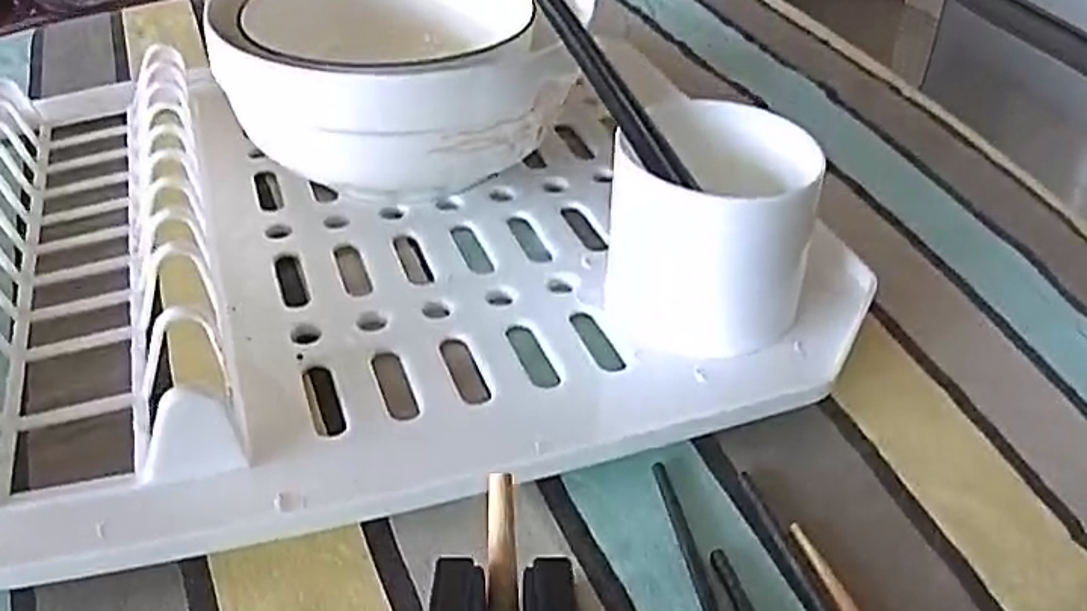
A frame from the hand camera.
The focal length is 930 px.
Question: Give me the range from the camera to the white dish rack at (86,341). Give it in meters.
Answer: That's 0.298 metres.

Question: Is the white cup at (709,265) more than 0.048 metres wide, edge to edge? Return a boolean.
Answer: true

Question: What's the camera depth reading for the black chopstick at (658,156)? Give it in meters.
Answer: 0.294 metres from the camera.

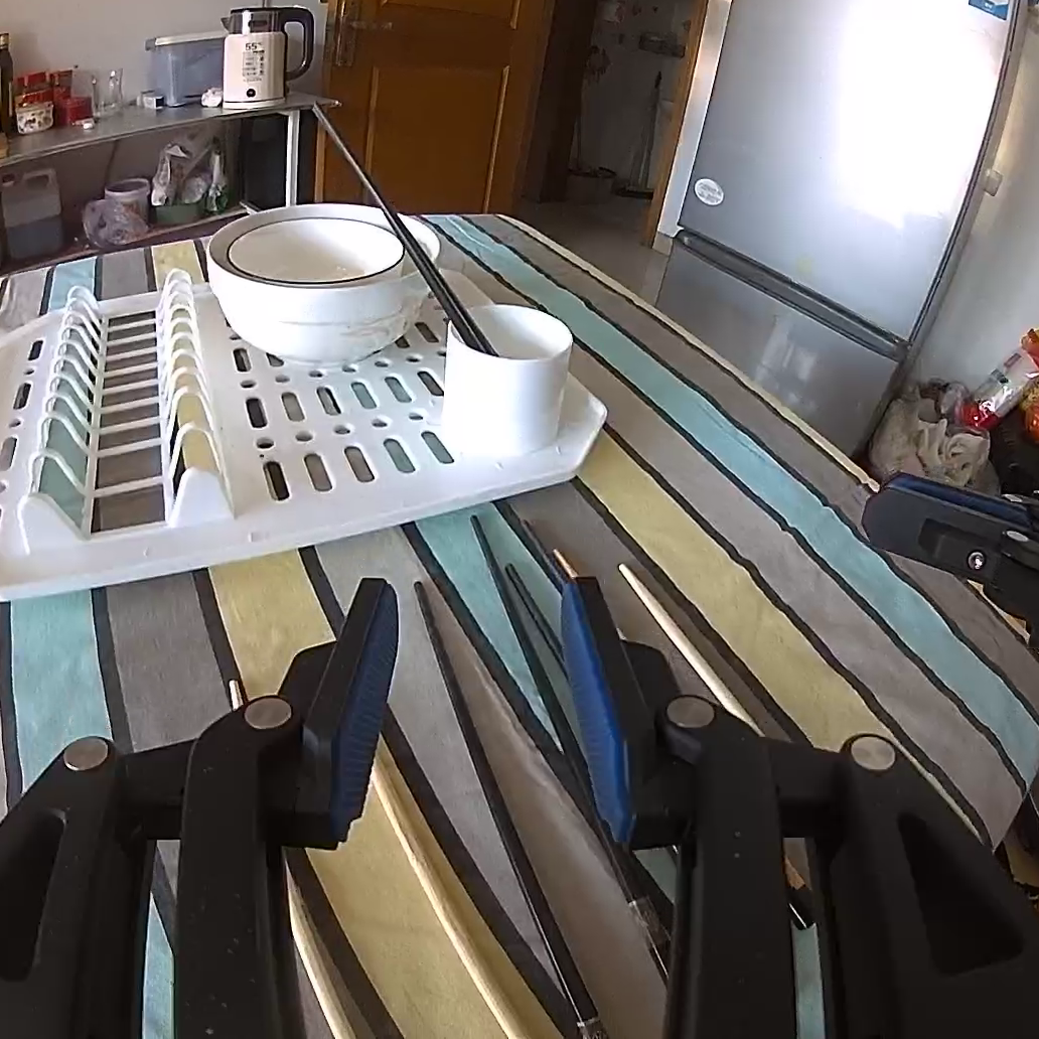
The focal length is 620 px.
Question: Give me the range from the camera to the white dish rack at (125,441). Give it in meters.
Answer: That's 0.313 metres.

Question: What's the camera depth reading for the thin black chopstick at (454,309)? Give it in meters.
Answer: 0.334 metres from the camera.

